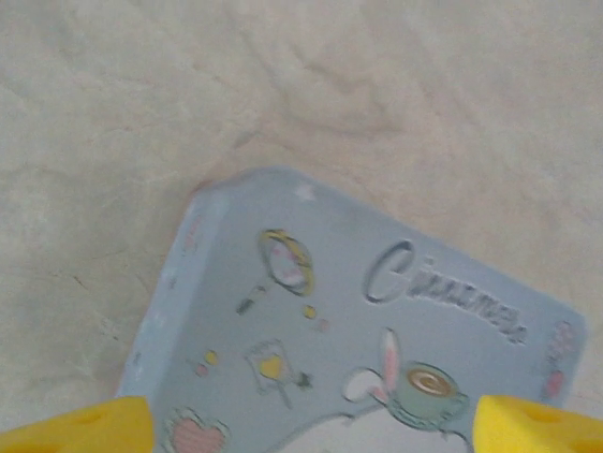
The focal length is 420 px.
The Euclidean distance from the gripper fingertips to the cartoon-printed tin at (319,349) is 3.5 cm.
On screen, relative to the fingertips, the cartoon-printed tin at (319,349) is higher.
